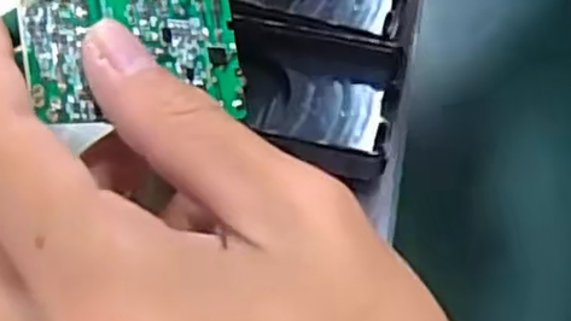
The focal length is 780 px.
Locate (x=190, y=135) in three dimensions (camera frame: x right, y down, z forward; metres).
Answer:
(-0.019, -0.005, 0.154)

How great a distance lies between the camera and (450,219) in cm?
29.6

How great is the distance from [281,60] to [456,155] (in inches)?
3.48

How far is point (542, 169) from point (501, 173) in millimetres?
14

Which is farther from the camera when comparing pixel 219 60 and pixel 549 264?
pixel 549 264

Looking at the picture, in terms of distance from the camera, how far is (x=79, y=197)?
4.94 inches

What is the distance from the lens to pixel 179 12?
19.1 centimetres

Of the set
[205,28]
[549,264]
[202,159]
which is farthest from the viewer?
[549,264]

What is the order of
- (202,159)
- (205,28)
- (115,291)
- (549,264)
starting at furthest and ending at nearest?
(549,264) → (205,28) → (202,159) → (115,291)

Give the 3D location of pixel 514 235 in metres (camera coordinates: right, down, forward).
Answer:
(0.082, 0.027, 0.291)

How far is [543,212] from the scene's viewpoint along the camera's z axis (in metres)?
0.29

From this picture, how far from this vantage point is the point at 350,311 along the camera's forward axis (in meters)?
0.14

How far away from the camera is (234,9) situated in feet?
0.79

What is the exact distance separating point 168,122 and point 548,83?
0.593ft

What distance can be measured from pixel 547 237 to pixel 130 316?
20.9 cm

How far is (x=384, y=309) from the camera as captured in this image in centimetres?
14.0

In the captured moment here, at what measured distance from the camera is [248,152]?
0.502 feet

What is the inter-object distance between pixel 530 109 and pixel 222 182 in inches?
6.96

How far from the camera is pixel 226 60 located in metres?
0.20

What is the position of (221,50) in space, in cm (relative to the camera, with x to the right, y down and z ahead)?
(-1.7, -2.8, 20.0)

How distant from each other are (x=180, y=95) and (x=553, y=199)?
0.18m

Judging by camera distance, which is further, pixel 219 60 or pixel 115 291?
pixel 219 60

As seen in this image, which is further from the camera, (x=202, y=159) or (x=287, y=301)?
(x=202, y=159)
